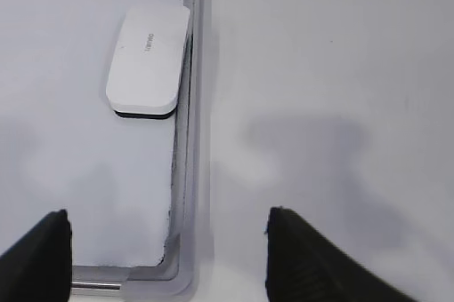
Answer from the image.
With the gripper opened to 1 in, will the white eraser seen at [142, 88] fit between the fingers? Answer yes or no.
No.
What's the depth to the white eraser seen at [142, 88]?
36.9 cm.
